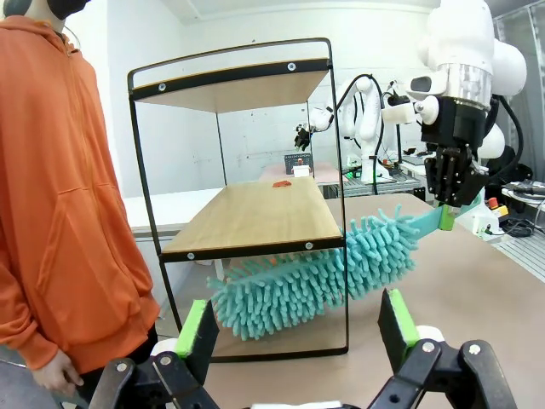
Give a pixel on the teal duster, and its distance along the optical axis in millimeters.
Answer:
(315,277), 375 millimeters

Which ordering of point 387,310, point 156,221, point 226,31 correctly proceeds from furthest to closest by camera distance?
point 226,31
point 156,221
point 387,310

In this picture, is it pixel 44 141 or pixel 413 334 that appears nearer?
pixel 413 334

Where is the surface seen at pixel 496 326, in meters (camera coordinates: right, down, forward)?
(0.317, 0.166, 0.332)

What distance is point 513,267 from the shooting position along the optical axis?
46.5 cm

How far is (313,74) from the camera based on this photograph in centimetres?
28.0

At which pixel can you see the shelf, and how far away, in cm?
(256, 213), 43.3 cm

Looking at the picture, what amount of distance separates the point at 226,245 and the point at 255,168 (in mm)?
3302

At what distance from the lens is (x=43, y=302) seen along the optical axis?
1.147 feet

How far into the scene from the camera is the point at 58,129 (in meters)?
0.36

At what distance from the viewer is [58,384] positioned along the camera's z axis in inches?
12.68

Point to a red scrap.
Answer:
(283, 184)

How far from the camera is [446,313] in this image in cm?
39.2

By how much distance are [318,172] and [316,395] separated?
1992mm

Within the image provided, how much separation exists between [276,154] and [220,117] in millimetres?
791

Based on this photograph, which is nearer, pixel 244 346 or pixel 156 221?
pixel 244 346

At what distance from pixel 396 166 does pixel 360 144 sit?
51.1 centimetres

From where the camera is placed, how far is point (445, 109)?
1.127ft

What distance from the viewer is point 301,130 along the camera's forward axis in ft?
7.21

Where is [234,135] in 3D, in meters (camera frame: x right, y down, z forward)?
(-0.442, -0.850, 3.499)
